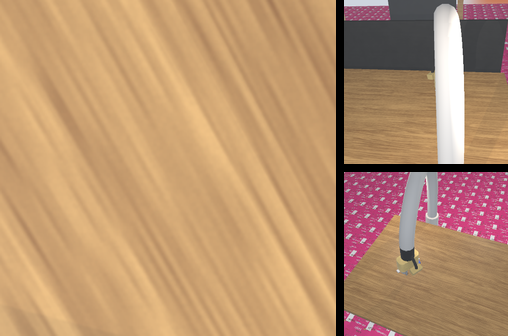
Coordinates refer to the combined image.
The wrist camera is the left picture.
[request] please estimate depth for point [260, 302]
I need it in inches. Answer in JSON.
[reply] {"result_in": 4.8}
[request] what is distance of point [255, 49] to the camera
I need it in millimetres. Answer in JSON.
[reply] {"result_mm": 114}
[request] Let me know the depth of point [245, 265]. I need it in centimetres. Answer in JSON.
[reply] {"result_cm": 12.1}
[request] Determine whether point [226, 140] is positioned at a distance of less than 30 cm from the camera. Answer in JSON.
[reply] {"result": true}
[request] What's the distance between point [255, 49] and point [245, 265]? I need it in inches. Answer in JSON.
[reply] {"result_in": 1.1}
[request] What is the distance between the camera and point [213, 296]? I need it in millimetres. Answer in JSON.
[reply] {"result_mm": 122}
